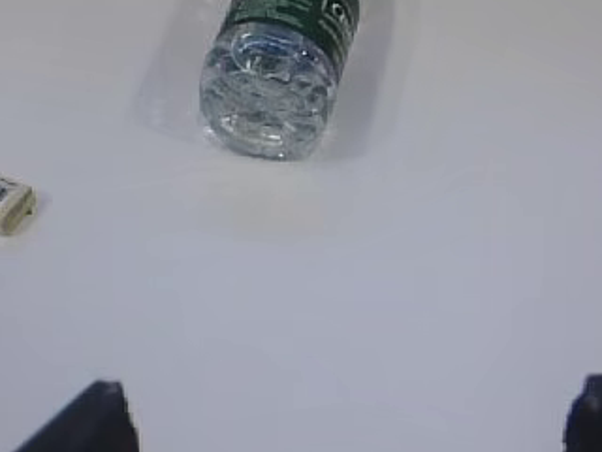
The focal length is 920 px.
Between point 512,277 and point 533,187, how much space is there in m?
0.053

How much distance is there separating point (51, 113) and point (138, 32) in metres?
0.067

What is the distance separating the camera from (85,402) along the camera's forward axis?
11.1cm

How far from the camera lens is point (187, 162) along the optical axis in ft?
1.408

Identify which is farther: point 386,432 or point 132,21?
point 132,21

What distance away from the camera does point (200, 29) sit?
1.589 ft

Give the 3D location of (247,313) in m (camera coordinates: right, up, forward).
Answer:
(-0.022, -0.036, 0.380)

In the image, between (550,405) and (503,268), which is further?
(503,268)

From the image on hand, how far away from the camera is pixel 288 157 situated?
427mm

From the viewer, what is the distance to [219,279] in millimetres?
391

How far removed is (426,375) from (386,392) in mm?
18

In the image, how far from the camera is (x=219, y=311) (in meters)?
0.381

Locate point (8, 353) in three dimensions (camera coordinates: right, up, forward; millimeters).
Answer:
(-114, -49, 370)

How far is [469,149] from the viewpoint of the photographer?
43.4 cm

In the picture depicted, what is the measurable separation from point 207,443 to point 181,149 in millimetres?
147

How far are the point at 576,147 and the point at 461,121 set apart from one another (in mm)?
56

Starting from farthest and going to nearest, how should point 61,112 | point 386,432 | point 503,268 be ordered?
point 61,112 → point 503,268 → point 386,432

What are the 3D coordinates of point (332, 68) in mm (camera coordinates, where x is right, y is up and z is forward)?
(14, 70, 410)

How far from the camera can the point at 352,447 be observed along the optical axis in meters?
0.346

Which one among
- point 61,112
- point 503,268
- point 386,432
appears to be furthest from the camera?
point 61,112

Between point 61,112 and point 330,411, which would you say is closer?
point 330,411

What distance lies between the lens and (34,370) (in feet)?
1.200

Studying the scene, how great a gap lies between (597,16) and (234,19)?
20.9cm
